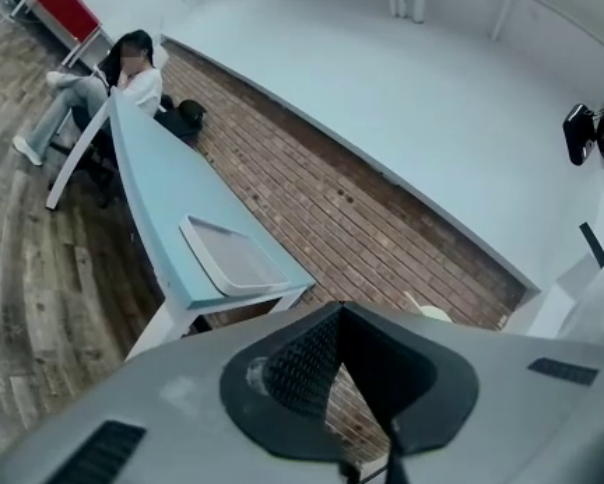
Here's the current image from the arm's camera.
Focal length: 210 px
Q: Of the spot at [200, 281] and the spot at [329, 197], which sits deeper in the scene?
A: the spot at [329, 197]
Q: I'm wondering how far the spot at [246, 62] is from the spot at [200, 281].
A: around 1929 millimetres
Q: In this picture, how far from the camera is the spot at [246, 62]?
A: around 1433 millimetres
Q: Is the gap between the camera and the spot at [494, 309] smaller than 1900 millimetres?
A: yes
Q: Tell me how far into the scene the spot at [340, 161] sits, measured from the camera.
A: around 1200 millimetres
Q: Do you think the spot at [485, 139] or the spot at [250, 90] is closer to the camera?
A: the spot at [485, 139]
